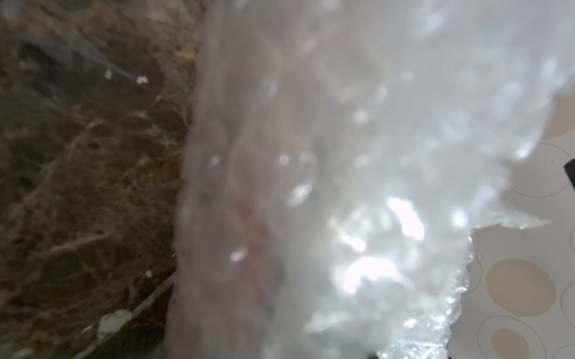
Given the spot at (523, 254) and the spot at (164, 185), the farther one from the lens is the spot at (523, 254).
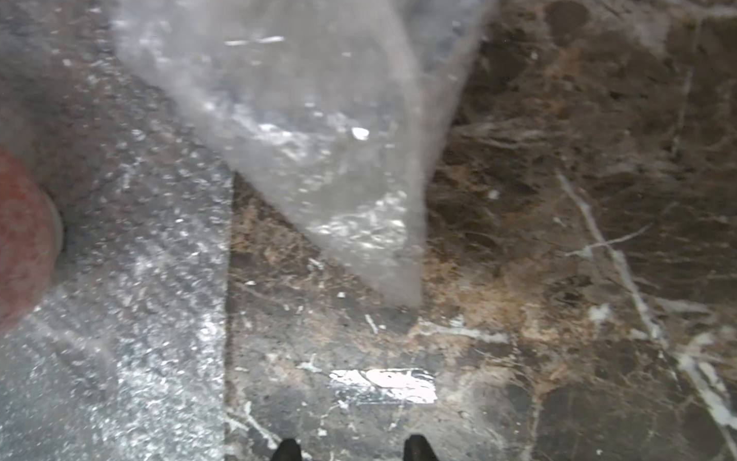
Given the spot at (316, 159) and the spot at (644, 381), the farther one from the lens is the spot at (644, 381).
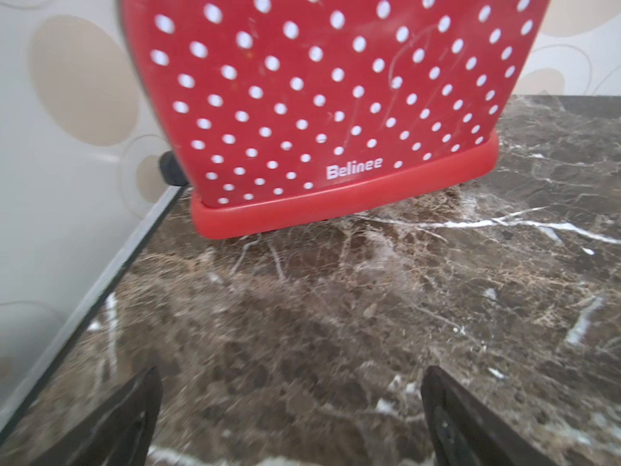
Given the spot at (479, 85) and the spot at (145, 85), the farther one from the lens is the spot at (479, 85).
